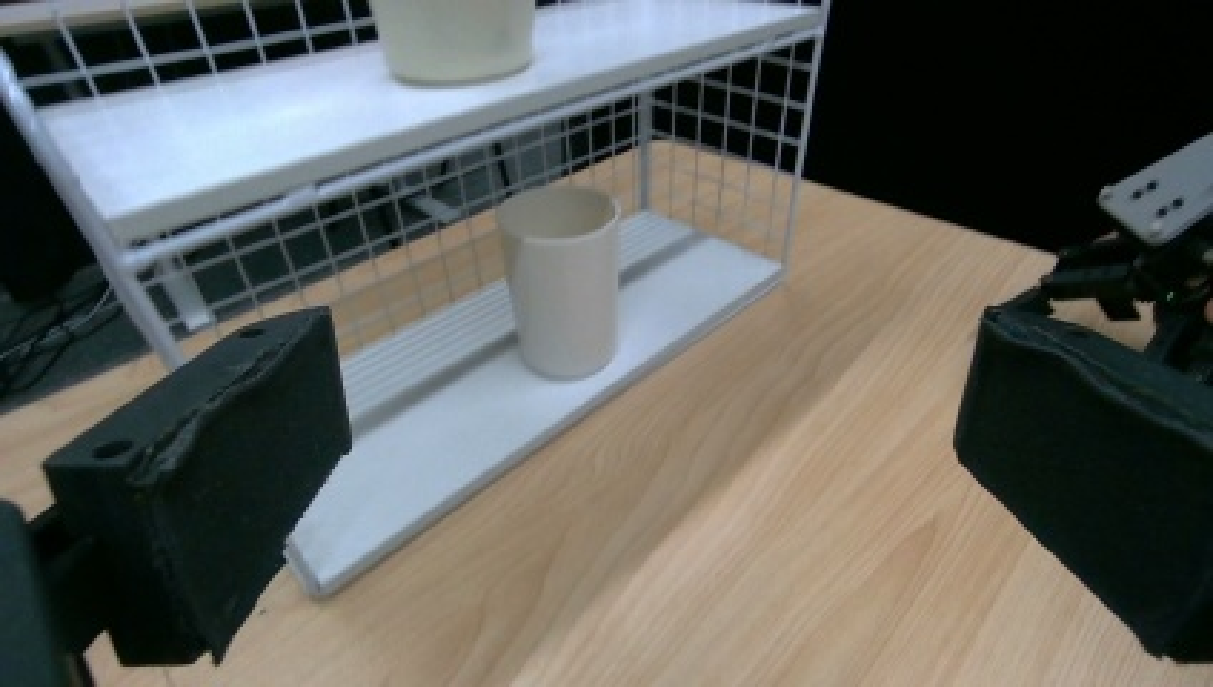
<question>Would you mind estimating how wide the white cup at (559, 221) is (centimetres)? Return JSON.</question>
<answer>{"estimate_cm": 6.4}</answer>
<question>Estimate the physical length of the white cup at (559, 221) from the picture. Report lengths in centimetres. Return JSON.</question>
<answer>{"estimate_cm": 11.8}</answer>
